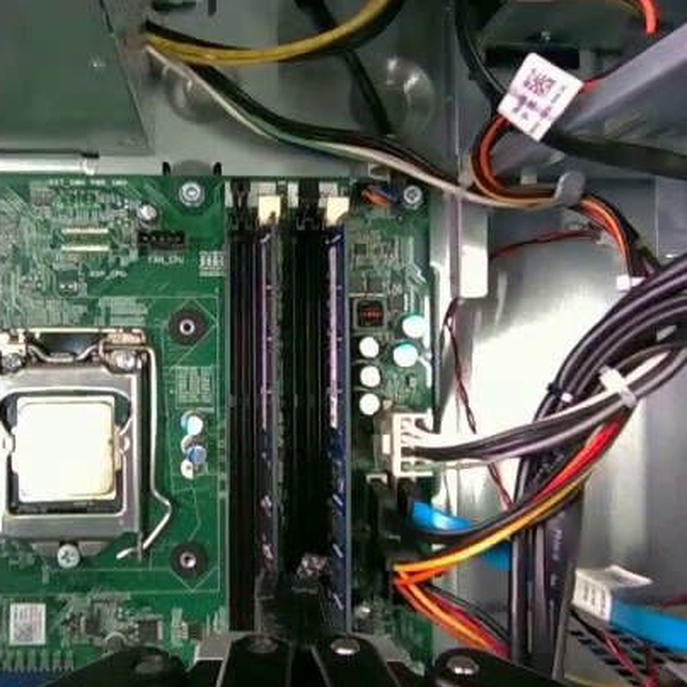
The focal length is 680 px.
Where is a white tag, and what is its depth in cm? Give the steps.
Location: (541, 94)
Opposite edges: (511, 80), (562, 112)
Apparent span = √((562 - 511)² + (112 - 80)²) = 60 px
Real span ≈ 1.3 cm
Distance from the camera = focal length × real span / apparent span = 680 × 1.3 / 60 = 14.7 cm
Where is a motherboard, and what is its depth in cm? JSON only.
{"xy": [36, 423], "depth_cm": 21.0}
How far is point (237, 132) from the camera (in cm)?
23.0
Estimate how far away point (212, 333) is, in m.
0.219
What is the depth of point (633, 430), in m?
0.246
